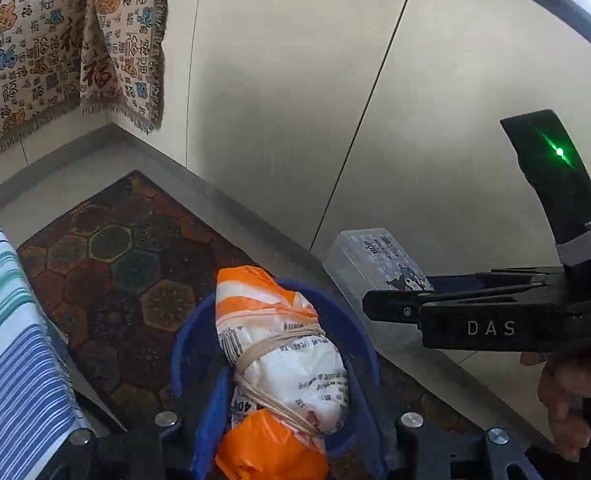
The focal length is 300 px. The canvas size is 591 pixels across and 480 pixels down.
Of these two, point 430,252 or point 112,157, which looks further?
point 112,157

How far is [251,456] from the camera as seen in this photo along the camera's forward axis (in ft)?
0.261

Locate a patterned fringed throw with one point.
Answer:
[0,66]

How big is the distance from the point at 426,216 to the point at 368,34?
0.292 meters

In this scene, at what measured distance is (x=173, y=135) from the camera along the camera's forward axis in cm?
72.6

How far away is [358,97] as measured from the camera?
0.409 meters

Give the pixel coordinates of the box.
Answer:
(371, 262)

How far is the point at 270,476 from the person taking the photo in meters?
0.077

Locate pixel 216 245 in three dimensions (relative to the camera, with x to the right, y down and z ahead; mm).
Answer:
(-173, 10, 639)

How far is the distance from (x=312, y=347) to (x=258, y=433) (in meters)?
0.039

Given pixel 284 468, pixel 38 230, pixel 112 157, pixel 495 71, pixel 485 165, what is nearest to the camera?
pixel 284 468

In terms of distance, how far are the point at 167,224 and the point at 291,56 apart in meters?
0.445

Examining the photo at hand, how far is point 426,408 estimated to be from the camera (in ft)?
1.794

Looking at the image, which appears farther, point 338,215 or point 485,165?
point 338,215

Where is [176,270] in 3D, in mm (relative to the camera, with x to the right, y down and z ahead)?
(-241, 58, 571)

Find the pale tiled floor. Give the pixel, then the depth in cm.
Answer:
(217, 219), 71.1 cm

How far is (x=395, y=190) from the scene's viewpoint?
455 millimetres

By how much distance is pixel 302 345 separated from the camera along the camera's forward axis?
109mm

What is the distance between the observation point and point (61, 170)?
0.708m

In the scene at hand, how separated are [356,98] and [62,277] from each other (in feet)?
2.112
